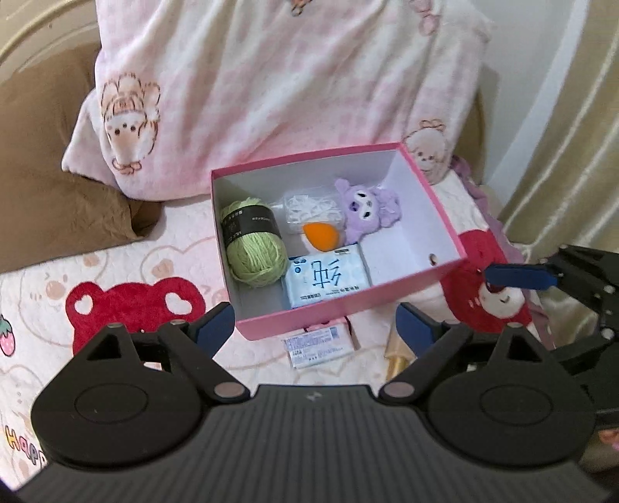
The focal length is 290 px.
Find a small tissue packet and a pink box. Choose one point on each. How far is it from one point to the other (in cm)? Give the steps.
Small tissue packet: pixel (318, 346), depth ≈ 34.5 cm
Pink box: pixel (437, 228), depth ≈ 37.5 cm
Gap in the image plane ≈ 22.2 cm
Depth gap = 37.5 - 34.5 = 3.0 cm
Straight-line distance = sqrt(gap in the image plane^2 + depth gap^2) = sqrt(22.2^2 + 3.0^2) = 22.4 cm
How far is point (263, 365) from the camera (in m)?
0.343
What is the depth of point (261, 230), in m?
0.357
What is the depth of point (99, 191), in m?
0.344
